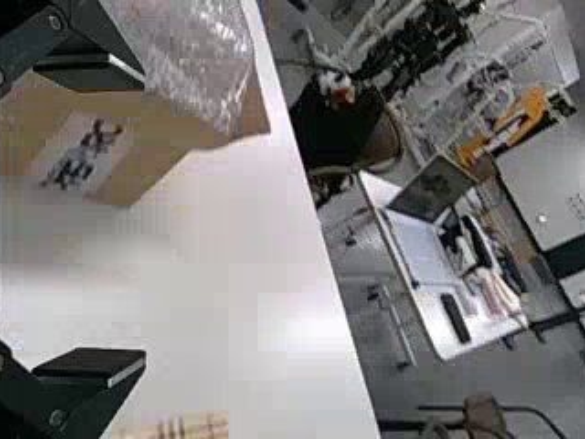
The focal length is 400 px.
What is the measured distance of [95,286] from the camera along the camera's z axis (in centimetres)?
35.1

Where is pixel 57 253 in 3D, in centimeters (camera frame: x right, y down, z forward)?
(-19.1, 2.8, 34.3)

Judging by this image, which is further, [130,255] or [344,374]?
[344,374]

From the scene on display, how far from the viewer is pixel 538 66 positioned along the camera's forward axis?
20.556 ft

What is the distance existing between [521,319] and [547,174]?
313.36 inches

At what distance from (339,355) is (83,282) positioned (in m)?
0.33

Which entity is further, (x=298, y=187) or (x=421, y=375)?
(x=421, y=375)

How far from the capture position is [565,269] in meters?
8.21

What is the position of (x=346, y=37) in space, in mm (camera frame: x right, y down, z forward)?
(653, -2187, 4702)

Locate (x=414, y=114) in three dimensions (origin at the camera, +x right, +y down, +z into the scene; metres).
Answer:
(1.618, -1.398, 5.133)

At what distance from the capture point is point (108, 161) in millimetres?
343

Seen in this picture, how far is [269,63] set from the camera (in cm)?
82.4

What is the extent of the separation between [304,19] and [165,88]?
4.17m

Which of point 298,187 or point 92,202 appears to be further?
point 298,187

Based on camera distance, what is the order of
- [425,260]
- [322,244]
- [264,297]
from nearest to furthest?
[264,297], [322,244], [425,260]

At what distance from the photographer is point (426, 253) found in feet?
4.12

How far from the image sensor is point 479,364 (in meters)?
3.23

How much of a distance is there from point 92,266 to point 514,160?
9.62 meters

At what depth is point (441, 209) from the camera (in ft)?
4.50

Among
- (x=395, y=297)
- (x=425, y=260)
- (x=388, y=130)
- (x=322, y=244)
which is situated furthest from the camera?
(x=395, y=297)

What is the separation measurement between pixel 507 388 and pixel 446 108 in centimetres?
322.0

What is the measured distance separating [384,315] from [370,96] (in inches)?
56.69

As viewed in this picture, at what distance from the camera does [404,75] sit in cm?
317.0
